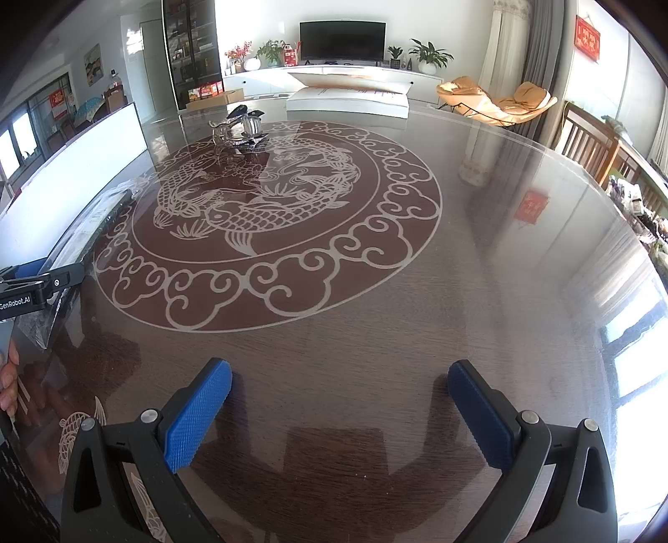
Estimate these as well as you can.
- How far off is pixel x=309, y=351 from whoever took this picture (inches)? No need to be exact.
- Estimated at 5 in.
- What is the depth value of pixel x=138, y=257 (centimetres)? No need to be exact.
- About 16 cm from the camera.
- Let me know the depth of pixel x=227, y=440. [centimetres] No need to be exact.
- Pixel x=227, y=440 sits about 9 cm away.
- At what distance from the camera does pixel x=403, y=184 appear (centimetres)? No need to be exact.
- Approximately 21 cm.
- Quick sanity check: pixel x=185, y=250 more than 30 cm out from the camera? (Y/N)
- N
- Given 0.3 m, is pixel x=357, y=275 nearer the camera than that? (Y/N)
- Y
